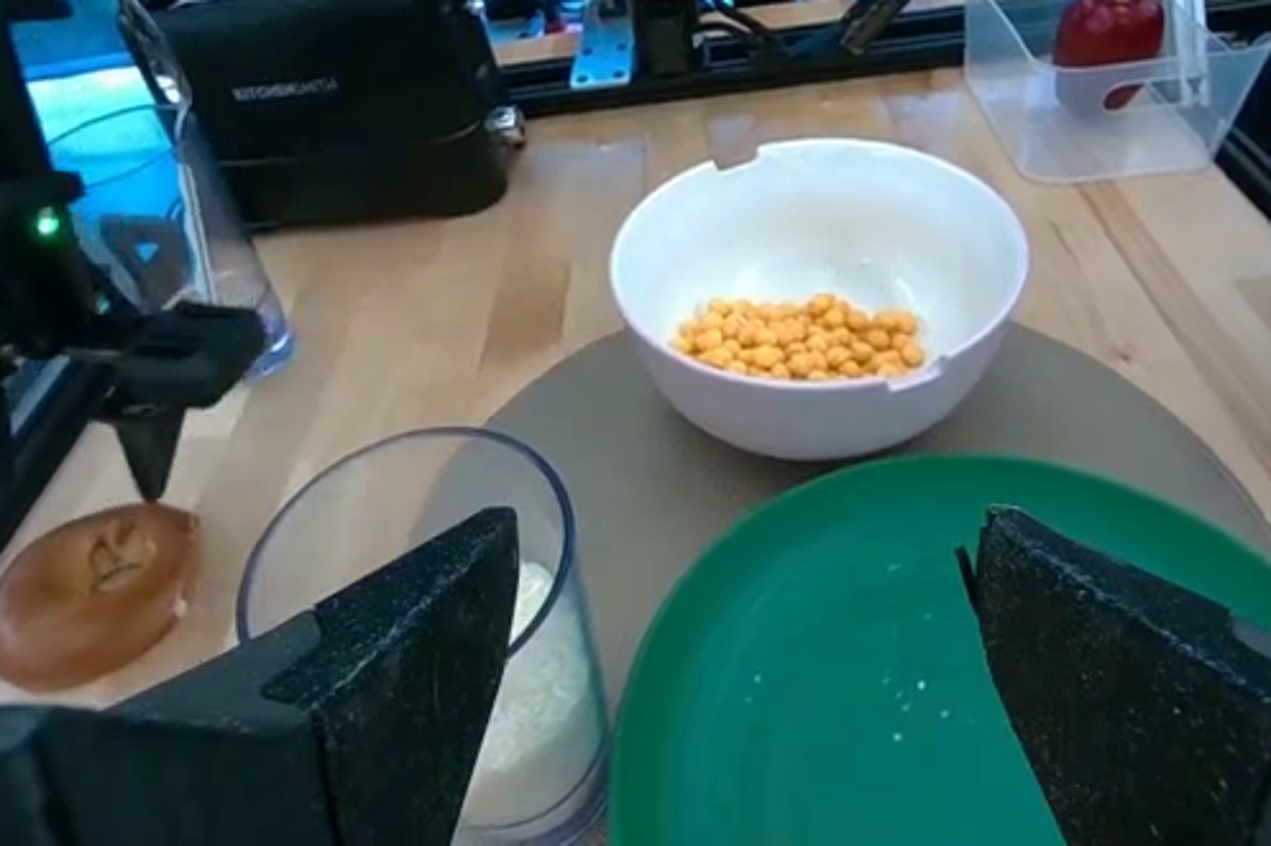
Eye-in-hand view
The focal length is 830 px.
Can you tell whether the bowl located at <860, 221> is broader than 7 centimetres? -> yes
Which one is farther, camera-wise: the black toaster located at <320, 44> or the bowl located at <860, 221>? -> black toaster
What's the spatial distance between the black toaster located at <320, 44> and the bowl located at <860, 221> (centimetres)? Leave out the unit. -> 35.6
